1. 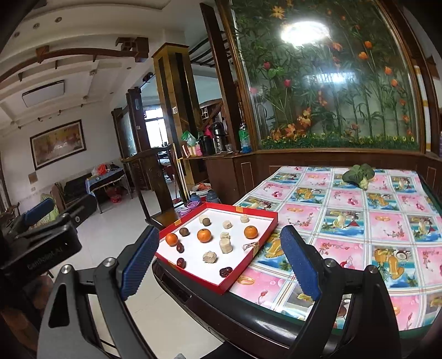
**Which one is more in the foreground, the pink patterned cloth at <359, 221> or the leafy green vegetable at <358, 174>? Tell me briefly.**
The pink patterned cloth, it seems.

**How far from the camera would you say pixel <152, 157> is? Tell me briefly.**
1293 millimeters or so.

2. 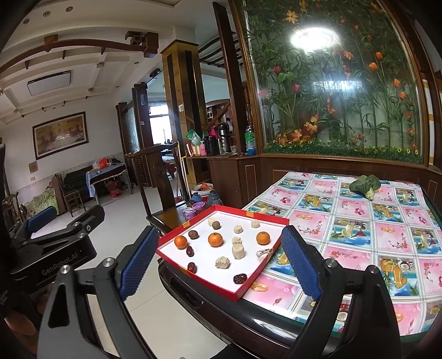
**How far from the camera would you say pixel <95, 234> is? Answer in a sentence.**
I'd say 1947 millimeters.

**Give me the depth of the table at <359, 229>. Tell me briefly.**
Approximately 348 millimeters.

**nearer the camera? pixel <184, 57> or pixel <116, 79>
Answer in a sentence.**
Pixel <184, 57> is closest.

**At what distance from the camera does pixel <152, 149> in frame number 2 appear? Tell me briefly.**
Roughly 1233 millimeters.

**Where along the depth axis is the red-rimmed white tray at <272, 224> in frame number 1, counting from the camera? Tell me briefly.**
Depth: 397 millimeters.

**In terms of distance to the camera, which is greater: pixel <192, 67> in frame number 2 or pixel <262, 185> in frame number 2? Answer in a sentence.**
Pixel <192, 67> in frame number 2 lies farther out.

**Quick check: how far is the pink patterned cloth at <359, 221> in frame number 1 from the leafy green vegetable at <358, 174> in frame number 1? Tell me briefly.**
Somewhere around 259 millimeters.

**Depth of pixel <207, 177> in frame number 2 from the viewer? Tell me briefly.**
About 2533 millimeters.

